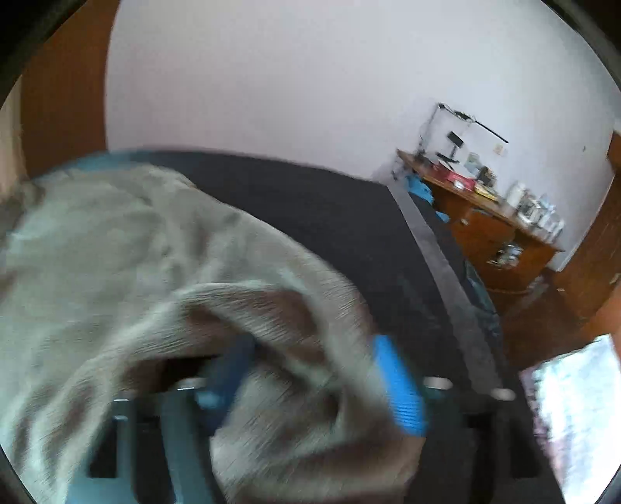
Subtracting the depth of the cluttered wooden desk near <484, 209> from that of the surface at <381, 150> gives 10.6 in.
The range from the camera to the surface at <164, 129> is 47.5 in.
The surface at <200, 170> appears at a camera distance of 13.2 in.
The direct distance between the cluttered wooden desk near <484, 209> and the surface at <504, 227> works out to 9.0 in.
Between the surface at <171, 101> and the surface at <247, 129>, the distance is 24.1 in.
